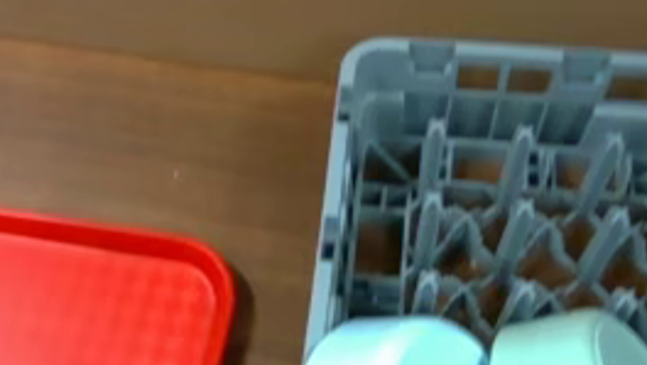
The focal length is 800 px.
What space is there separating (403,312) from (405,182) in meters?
0.101

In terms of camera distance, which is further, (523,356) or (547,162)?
(547,162)

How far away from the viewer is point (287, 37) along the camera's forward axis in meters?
0.599

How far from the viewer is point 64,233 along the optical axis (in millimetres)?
552

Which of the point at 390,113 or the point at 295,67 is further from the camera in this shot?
the point at 295,67

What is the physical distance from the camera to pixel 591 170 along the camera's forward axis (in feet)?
1.677

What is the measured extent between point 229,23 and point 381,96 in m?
0.135

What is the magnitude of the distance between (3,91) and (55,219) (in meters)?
0.149

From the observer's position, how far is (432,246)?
506mm

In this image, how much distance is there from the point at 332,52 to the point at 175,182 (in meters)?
0.150

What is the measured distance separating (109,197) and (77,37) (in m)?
0.150

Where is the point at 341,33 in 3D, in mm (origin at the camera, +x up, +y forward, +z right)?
(105, 583, 12)

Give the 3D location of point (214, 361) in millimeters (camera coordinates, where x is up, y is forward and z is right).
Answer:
(-113, 491, -69)

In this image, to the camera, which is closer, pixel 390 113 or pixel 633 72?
pixel 633 72

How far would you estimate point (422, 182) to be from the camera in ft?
1.771

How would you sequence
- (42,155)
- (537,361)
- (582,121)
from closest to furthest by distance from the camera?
(537,361) → (582,121) → (42,155)

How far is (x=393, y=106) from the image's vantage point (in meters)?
0.553

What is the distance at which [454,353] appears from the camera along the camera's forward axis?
389 millimetres

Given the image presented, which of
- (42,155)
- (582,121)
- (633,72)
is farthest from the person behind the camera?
(42,155)

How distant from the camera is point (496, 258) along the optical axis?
1.667ft

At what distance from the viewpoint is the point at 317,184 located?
22.87 inches

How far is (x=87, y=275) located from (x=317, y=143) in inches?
7.61

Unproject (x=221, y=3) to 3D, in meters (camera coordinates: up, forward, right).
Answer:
(0.126, 0.582, -0.073)
